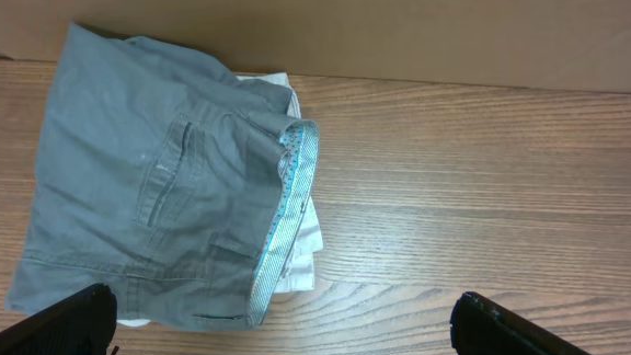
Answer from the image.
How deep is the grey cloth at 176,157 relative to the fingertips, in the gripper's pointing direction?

10.2 inches

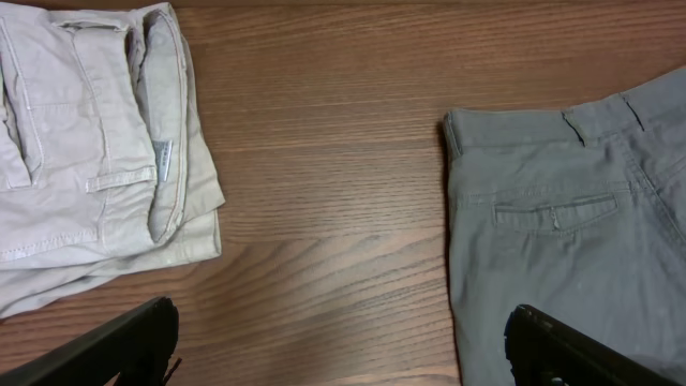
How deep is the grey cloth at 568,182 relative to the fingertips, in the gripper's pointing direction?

10.1 inches

